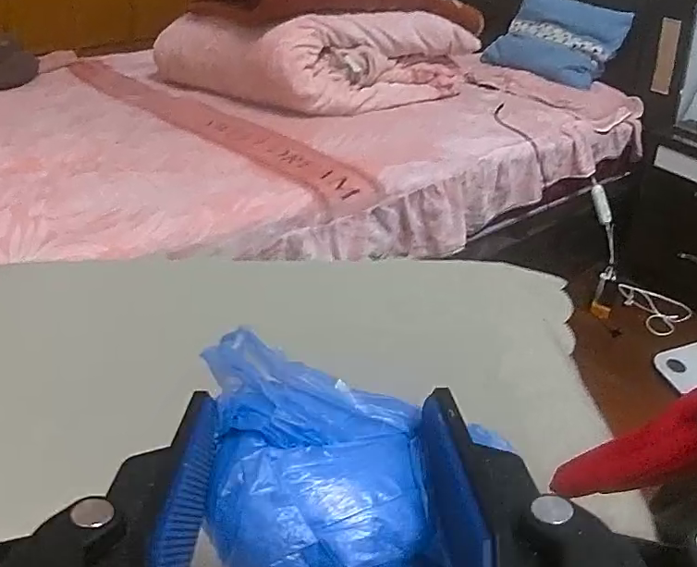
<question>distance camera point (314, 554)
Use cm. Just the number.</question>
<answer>9.4</answer>
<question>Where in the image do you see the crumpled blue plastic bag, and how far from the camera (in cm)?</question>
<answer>(330, 498), 9.8 centimeters</answer>
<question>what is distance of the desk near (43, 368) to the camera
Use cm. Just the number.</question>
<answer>37.5</answer>
